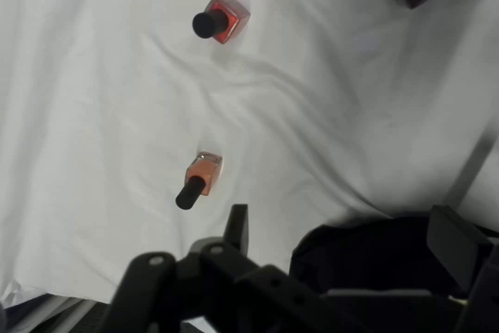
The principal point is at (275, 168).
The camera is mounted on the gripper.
### Estimate where the coral nail polish bottle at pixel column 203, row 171 is relative to the camera in 3D, returning x, y, z in metres with axes x right, y down, z forward.
[-0.073, 0.003, 0.337]

